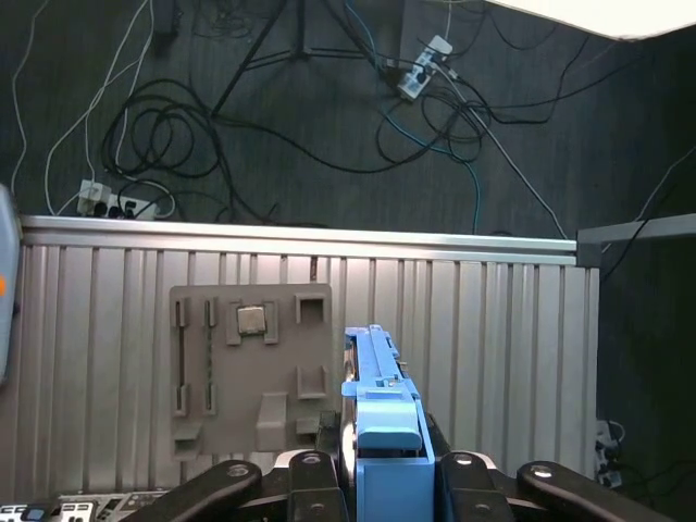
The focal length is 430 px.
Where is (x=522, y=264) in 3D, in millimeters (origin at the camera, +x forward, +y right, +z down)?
(616, 251, -2)

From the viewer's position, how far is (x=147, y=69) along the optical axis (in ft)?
4.540

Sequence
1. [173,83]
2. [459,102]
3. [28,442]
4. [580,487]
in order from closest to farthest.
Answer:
[580,487] < [28,442] < [173,83] < [459,102]

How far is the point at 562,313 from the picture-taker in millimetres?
620

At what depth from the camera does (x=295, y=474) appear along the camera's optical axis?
0.341 feet

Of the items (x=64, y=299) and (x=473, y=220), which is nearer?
(x=64, y=299)

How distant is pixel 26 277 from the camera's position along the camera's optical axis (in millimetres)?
536

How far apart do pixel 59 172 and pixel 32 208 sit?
0.139 metres

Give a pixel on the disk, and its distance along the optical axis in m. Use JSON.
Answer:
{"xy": [349, 435], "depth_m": 0.125}

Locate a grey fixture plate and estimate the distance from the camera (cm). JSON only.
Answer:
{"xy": [251, 371], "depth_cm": 55.7}

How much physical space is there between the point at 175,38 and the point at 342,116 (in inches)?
23.58

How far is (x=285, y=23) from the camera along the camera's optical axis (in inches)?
55.82

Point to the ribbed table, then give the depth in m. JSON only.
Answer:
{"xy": [489, 348], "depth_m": 0.606}

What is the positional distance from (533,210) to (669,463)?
3.520 feet

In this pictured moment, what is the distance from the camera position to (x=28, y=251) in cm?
53.6

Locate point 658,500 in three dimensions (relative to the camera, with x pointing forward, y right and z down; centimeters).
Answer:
(156.2, 114.0, 86.1)

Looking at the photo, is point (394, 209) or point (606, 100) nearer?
point (394, 209)

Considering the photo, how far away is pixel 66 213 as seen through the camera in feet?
4.357

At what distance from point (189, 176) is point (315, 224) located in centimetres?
43.5

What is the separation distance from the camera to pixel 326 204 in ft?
4.717
